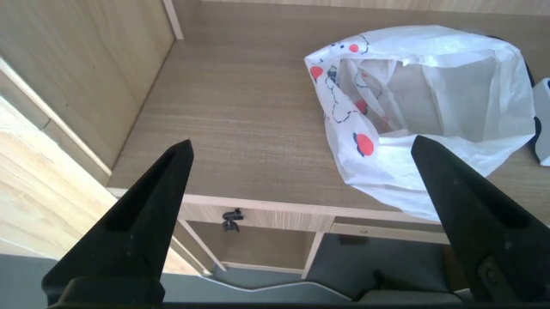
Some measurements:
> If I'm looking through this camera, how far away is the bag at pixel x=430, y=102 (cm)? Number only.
45.2
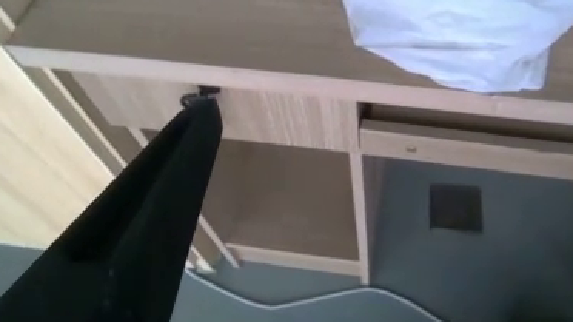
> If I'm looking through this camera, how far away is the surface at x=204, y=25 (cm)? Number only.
48.0
